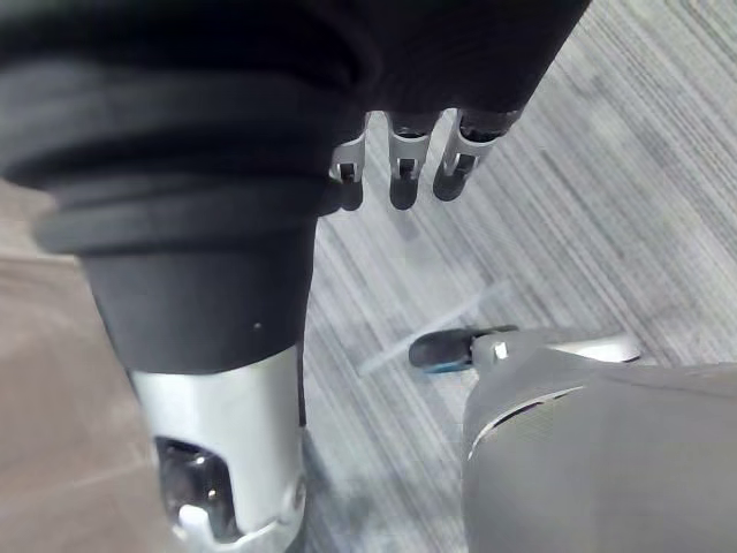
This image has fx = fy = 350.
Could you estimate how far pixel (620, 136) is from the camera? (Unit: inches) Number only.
21.3

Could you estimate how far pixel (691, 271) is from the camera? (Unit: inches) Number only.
19.9

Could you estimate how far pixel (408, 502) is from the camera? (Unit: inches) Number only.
23.3

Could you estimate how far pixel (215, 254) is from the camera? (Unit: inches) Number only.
2.0

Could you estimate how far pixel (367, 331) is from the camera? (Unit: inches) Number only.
24.9

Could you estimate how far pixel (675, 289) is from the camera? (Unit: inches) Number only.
20.0

